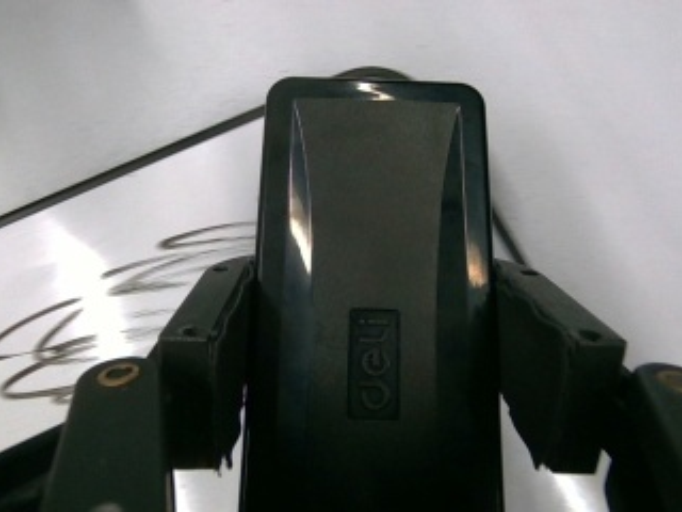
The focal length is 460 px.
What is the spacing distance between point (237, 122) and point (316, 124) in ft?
0.18

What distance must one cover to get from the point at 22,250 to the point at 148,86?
0.192ft

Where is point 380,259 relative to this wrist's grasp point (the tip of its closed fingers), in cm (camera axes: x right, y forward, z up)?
(0.3, -2.9, 0.8)

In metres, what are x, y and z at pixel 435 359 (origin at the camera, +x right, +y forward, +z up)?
(0.016, 0.080, -0.018)

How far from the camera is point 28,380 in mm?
111

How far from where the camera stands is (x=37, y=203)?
12.3 centimetres

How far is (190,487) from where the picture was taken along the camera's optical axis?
0.317ft

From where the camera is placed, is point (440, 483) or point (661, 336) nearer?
point (440, 483)

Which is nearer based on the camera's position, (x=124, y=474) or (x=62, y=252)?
(x=124, y=474)

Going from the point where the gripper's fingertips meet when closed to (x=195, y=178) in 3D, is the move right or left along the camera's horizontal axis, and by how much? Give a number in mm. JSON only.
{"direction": "left", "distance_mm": 44}

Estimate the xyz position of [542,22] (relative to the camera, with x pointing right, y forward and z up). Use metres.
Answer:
(0.063, 0.147, 0.073)

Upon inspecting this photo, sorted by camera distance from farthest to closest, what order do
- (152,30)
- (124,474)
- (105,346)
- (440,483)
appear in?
(152,30), (105,346), (440,483), (124,474)

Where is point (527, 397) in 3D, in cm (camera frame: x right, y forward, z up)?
(2.9, 7.3, -2.2)

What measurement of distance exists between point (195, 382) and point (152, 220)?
0.236 feet

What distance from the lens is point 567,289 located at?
0.13 meters

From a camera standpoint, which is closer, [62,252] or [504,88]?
[62,252]

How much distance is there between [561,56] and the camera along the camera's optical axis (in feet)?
0.47

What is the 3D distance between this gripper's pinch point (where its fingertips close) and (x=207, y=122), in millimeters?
67

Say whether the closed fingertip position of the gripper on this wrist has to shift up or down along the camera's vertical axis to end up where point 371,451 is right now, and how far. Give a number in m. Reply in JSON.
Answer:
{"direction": "down", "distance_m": 0.023}

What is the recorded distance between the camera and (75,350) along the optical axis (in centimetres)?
11.4

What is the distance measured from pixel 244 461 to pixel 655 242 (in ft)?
0.41

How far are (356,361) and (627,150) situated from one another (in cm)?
11.2

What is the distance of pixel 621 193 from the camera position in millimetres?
135

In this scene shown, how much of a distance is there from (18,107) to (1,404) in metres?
0.08

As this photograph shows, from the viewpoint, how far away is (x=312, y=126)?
0.09 metres

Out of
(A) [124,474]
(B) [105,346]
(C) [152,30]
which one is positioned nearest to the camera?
(A) [124,474]

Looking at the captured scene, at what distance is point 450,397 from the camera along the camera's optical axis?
3.09 inches
